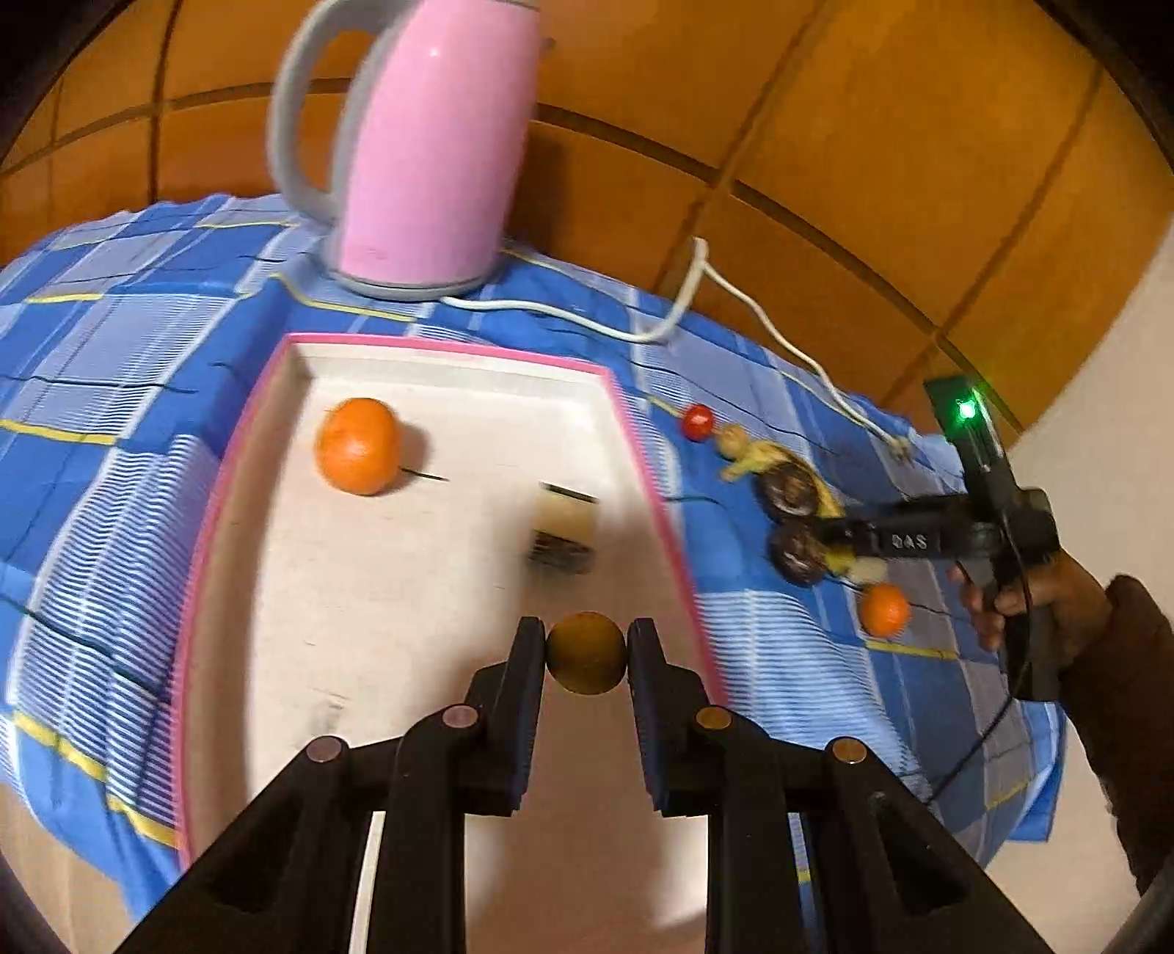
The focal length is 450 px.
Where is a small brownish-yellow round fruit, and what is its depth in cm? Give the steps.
Location: (587, 651)
Endpoints: (587, 611), (587, 696)
Span in the image = 696 - 611 = 85 px
Real span ≈ 2.3 cm
Depth = focal length * real span / span in the image = 450 * 2.3 / 85 = 12.2 cm
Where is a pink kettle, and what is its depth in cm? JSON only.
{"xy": [433, 147], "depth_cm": 20.1}
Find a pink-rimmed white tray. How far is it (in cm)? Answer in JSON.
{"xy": [220, 514], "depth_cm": 12.8}
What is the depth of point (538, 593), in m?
0.188
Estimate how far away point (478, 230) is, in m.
0.273
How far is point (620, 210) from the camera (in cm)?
40.0
